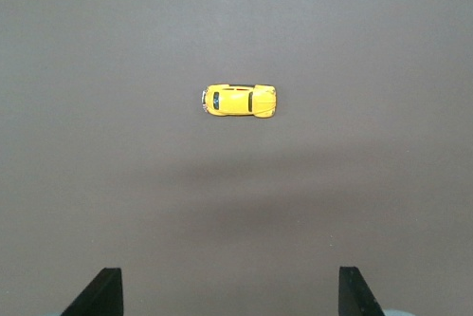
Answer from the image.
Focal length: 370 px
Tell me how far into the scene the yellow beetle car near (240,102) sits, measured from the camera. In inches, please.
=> around 21.1 in
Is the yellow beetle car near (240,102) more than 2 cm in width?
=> yes
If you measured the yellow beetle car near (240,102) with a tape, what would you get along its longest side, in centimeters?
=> around 11.0 cm
